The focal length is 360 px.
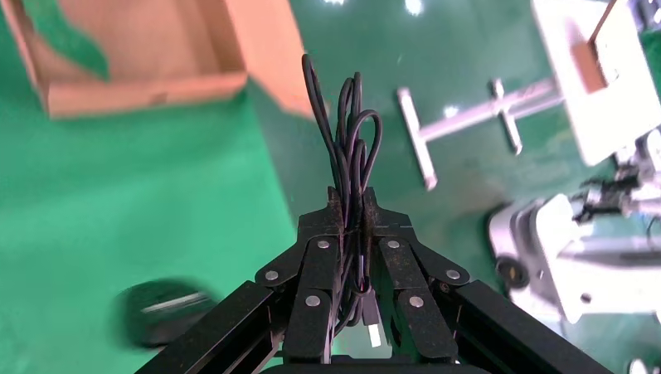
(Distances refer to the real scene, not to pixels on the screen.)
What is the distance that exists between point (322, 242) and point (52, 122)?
341 millimetres

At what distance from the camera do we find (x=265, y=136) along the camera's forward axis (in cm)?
46.0

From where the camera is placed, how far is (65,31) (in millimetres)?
347

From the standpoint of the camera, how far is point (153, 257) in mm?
354

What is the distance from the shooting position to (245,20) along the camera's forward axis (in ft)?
1.42

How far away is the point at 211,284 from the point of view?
38.0 centimetres

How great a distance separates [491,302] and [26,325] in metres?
0.36

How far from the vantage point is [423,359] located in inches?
2.91

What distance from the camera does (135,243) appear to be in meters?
0.35

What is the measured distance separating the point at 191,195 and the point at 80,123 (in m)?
0.12

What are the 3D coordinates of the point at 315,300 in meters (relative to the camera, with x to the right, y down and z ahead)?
(-0.004, 0.028, 0.089)

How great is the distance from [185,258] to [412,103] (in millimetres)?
477

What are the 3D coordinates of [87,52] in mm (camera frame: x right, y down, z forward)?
(-241, -133, 355)

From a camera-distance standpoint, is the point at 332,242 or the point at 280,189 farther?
the point at 280,189

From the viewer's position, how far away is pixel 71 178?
12.91 inches

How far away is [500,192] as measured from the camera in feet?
2.58

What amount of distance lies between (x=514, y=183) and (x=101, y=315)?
820 millimetres

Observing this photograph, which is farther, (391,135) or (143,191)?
(391,135)

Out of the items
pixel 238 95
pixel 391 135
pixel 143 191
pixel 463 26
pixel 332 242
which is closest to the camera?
pixel 332 242

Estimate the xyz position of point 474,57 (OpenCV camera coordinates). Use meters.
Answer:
(0.332, -0.298, 0.837)

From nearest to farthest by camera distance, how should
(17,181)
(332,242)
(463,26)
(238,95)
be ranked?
(332,242), (17,181), (238,95), (463,26)

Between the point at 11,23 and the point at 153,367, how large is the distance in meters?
0.40

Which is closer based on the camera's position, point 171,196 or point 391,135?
point 171,196
